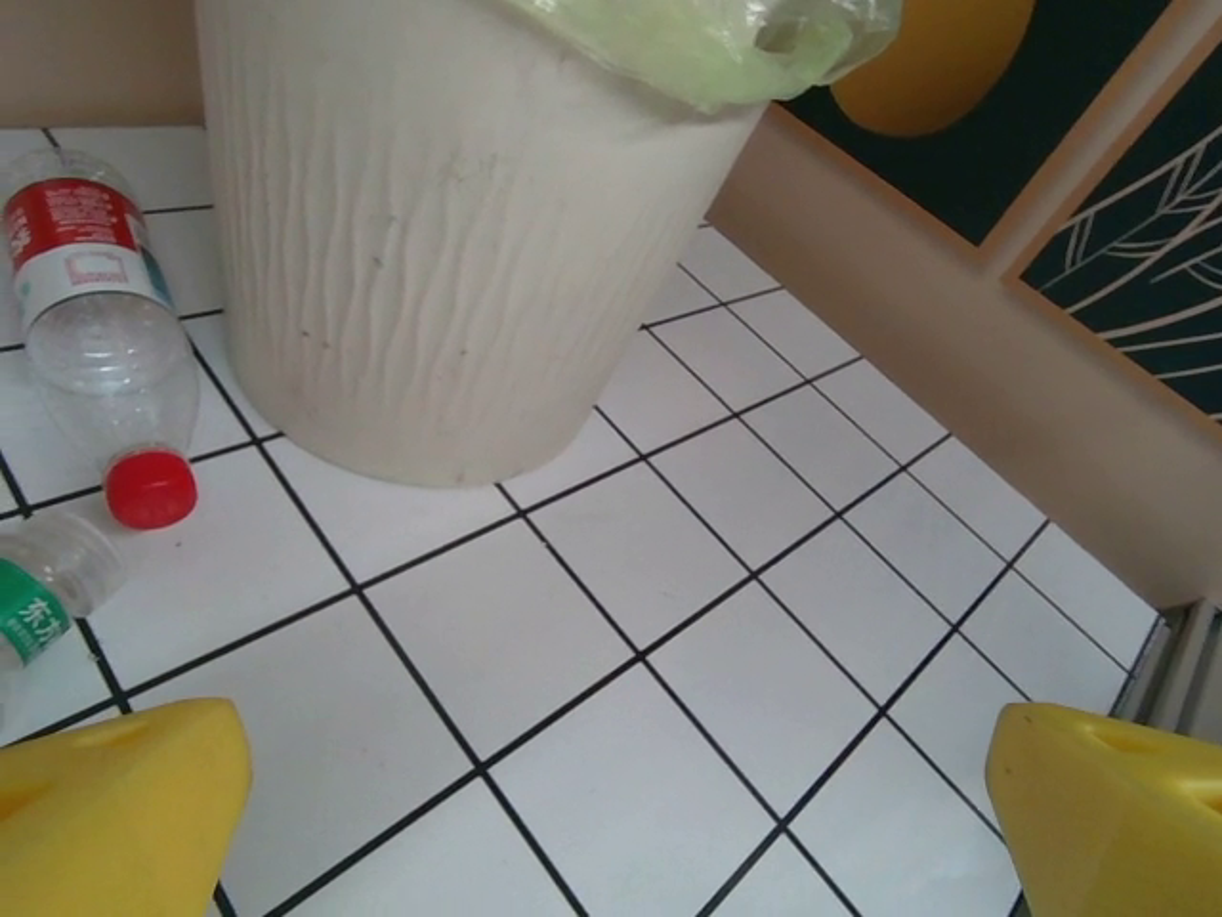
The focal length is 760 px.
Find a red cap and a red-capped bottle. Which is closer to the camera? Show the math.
Red cap: pixel (149, 486), depth ≈ 29.9 cm
Red-capped bottle: pixel (111, 362), depth ≈ 33.1 cm
Compare the depths: 29.9 < 33.1
Closer to the camera: red cap
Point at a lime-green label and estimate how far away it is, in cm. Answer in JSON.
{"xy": [35, 619], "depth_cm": 25.5}
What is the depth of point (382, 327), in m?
0.32
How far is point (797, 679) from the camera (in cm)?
40.3
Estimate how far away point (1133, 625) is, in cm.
54.1
